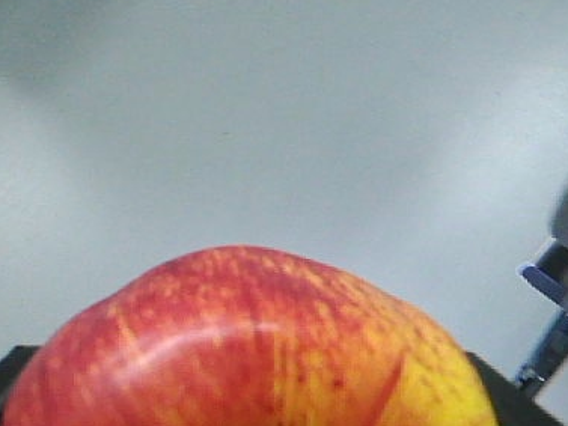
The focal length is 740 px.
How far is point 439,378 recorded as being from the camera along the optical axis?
9.4 cm

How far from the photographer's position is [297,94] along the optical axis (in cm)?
141.4

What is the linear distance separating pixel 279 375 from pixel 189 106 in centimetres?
137.5

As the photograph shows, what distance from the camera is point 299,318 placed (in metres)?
0.09

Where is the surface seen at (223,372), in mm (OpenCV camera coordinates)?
(-7, 18, 85)

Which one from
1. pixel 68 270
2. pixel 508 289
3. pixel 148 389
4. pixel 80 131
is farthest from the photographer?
pixel 80 131

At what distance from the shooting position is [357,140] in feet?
4.44

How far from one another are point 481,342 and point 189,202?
54.9 centimetres

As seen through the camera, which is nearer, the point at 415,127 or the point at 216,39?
the point at 415,127

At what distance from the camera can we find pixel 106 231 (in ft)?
4.37

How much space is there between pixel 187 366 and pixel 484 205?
1234 millimetres

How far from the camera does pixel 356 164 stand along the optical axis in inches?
52.36

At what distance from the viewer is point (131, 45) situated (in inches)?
59.59

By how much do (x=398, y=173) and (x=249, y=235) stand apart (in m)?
0.28

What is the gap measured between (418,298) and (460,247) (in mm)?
115

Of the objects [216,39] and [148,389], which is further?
[216,39]

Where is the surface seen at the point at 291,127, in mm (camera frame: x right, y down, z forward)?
(14, -159, 1381)

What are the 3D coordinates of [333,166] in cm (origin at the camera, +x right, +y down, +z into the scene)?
(8.9, -8.4, 133.3)

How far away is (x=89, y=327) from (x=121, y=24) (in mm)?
1535

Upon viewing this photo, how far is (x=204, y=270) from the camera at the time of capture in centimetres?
10.0

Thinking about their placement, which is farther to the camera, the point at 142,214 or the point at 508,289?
the point at 142,214

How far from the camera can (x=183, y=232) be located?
4.298 feet

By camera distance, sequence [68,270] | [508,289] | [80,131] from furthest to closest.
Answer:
1. [80,131]
2. [68,270]
3. [508,289]
